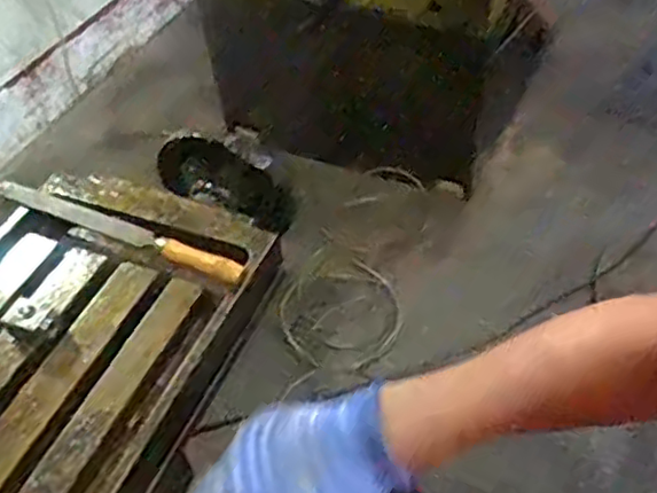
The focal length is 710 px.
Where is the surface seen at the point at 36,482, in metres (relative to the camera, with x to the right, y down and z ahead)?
(-0.206, 0.168, 0.525)

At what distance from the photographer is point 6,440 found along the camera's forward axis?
21.17 inches

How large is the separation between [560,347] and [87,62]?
83.91 inches

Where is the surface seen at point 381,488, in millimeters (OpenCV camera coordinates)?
(28, 129, 373)

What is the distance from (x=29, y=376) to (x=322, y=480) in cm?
29.4

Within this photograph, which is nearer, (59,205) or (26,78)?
(59,205)

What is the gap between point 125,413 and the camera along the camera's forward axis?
1.880 ft

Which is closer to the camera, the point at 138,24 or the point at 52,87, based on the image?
the point at 52,87

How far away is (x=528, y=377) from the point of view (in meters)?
0.396

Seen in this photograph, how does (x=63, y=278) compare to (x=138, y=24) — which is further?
(x=138, y=24)

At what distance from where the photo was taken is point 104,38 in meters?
2.355

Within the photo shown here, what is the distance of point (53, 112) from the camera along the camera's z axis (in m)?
2.152

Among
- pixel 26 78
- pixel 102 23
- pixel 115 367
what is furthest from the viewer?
pixel 102 23

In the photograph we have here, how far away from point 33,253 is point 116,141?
67.57 inches

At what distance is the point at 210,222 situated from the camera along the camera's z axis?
0.673m

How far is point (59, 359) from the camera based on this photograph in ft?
1.888

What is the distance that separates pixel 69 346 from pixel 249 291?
14.7cm

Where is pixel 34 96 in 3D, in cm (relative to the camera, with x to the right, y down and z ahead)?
(-82.0, -42.1, 209.8)

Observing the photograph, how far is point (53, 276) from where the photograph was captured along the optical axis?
0.607m

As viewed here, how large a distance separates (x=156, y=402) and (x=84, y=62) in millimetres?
1877

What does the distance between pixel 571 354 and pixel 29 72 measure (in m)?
2.007

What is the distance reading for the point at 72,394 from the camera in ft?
1.848

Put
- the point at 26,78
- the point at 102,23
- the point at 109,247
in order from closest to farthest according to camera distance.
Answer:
1. the point at 109,247
2. the point at 26,78
3. the point at 102,23
